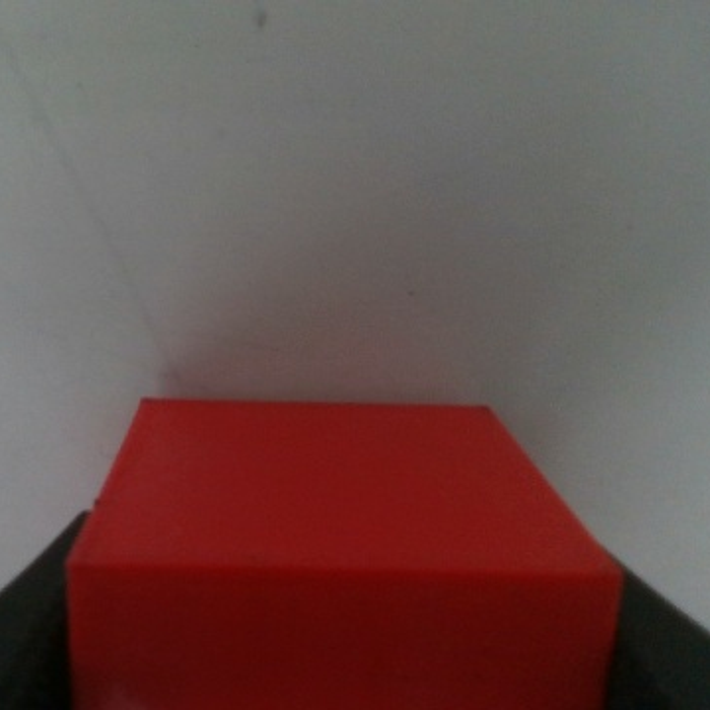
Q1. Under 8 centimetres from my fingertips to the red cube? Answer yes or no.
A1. Yes

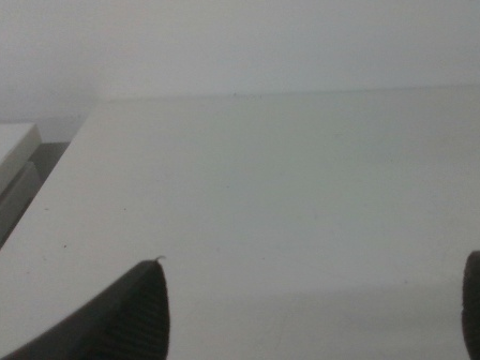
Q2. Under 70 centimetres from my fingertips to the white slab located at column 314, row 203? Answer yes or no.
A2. Yes

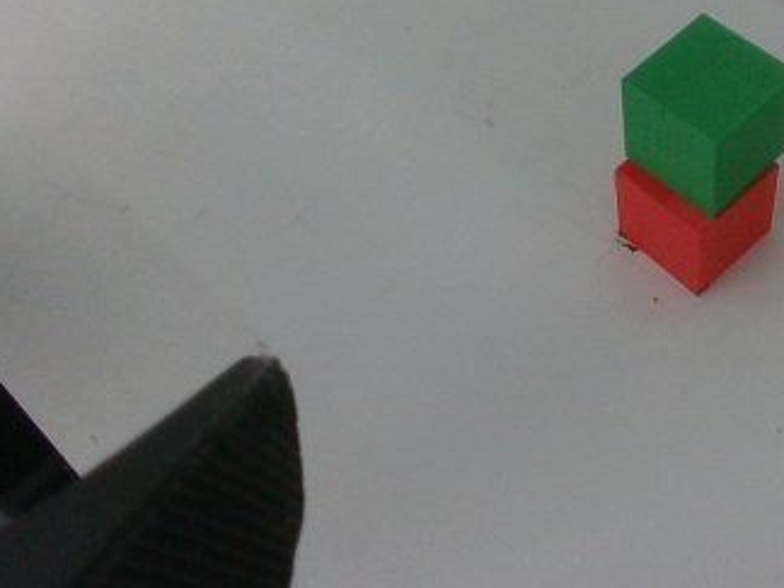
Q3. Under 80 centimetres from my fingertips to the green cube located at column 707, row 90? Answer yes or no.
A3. Yes

